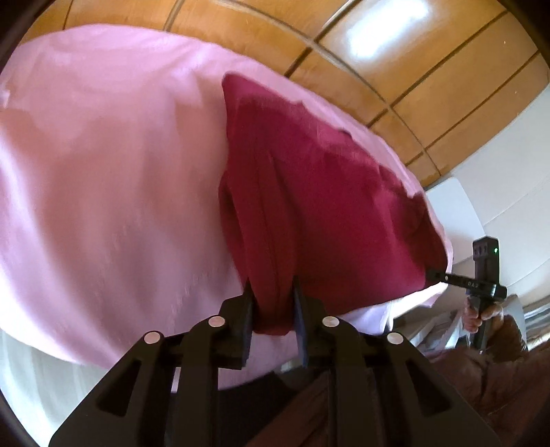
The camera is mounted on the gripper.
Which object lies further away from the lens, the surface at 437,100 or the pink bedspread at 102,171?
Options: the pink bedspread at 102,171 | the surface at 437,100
the surface at 437,100
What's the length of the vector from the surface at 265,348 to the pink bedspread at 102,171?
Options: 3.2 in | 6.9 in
6.9 in
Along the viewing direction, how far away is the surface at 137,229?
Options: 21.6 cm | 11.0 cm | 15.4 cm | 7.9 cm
11.0 cm
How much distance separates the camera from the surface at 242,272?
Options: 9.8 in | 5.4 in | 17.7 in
5.4 in
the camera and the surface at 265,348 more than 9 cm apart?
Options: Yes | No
Yes
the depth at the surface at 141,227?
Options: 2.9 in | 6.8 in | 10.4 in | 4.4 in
4.4 in
